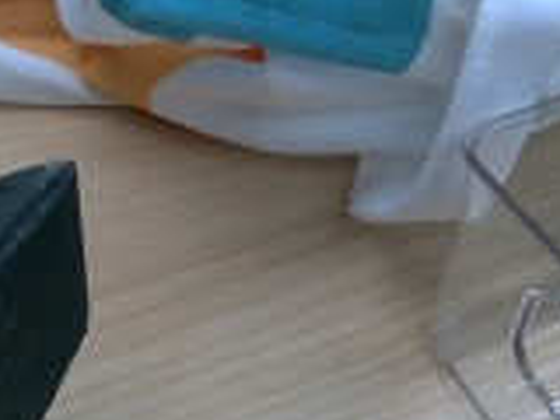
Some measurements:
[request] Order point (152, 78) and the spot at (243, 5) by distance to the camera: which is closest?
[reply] the spot at (243, 5)
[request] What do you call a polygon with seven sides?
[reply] A heptagon
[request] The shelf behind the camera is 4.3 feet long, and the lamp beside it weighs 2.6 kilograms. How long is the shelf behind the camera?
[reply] 4.3 feet
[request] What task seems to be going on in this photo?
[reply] Possibly handling a cloth on a table
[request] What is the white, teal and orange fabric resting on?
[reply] A light wood-grain surface
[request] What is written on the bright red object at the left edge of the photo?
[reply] The object at the left edge is black or very dark, not bright red, and no writing can be seen on it.
